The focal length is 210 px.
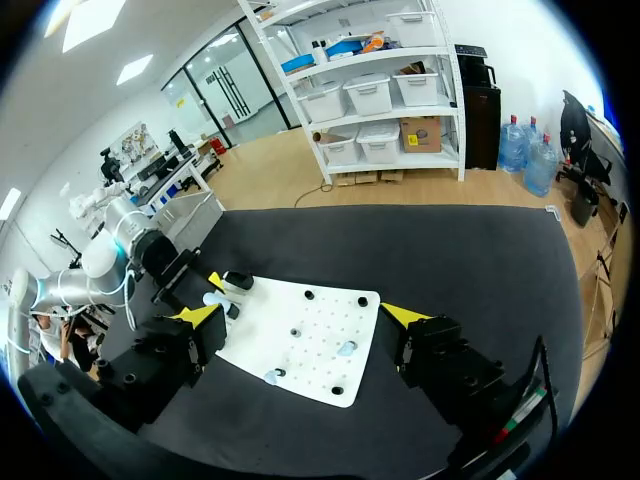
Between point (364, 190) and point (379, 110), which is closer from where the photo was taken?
point (379, 110)

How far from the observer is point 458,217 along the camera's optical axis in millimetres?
290

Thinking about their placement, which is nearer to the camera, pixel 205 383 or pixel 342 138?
pixel 205 383

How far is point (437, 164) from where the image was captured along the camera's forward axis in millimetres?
1294

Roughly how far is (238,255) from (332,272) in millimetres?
220

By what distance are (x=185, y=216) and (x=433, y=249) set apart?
78.7 cm

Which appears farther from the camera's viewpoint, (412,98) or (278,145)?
(278,145)

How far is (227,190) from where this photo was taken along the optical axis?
264.4cm

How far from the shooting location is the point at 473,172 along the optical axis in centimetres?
127.3

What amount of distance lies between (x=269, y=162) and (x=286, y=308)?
2667mm

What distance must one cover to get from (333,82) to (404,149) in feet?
2.522

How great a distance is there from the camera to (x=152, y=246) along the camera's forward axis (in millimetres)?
265

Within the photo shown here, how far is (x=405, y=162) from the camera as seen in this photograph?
4.612ft

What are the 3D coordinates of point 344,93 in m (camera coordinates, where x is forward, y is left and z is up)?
(1.237, -0.258, 0.986)

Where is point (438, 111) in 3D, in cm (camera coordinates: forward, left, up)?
(99.0, -83.2, 77.9)

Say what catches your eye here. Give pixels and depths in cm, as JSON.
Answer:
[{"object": "case", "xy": [212, 298], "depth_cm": 31.2}, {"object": "board", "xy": [311, 331], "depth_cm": 26.5}, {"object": "earbuds", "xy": [347, 348], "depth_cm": 22.9}]

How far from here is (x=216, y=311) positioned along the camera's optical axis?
9.2 cm

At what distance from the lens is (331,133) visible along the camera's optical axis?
5.170 feet
